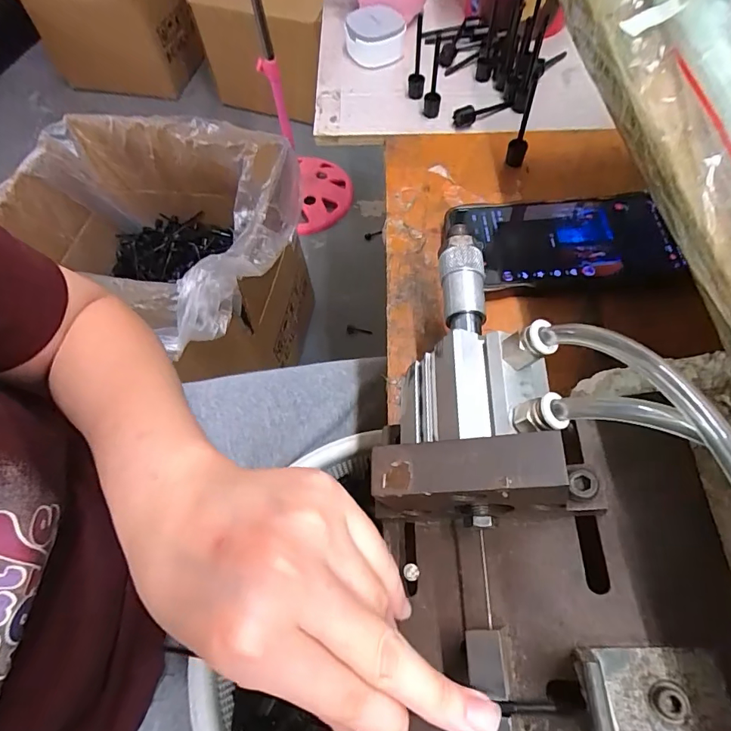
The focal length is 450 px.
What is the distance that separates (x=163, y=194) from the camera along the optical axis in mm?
995

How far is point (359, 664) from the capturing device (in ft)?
0.46

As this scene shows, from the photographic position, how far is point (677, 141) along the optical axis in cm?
18.3

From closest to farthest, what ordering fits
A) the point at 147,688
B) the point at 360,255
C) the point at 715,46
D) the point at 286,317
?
the point at 715,46 < the point at 147,688 < the point at 286,317 < the point at 360,255

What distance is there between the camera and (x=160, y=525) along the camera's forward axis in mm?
165

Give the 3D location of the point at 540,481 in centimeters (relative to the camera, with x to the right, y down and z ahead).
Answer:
(5.9, 3.9, 14.8)

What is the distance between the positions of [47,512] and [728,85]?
366 mm

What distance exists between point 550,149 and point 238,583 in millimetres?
396

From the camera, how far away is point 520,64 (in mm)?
421

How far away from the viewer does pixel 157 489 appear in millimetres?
179

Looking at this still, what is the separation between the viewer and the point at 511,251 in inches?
12.53

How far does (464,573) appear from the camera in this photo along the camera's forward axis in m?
0.20

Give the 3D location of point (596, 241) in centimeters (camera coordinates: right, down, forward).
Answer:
(16.5, -8.8, 31.6)

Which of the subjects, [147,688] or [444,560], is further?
[147,688]

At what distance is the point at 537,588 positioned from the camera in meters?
0.19

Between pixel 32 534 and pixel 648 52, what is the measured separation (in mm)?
376

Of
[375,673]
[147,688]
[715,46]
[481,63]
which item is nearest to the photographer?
[375,673]

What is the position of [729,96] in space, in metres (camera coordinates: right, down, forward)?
(0.143, -0.105, 0.175)

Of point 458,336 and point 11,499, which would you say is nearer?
point 458,336

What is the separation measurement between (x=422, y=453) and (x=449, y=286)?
105 millimetres

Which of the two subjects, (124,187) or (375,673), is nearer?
(375,673)

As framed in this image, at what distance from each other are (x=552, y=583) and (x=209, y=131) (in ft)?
2.90

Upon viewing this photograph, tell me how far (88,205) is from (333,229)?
23.28 inches
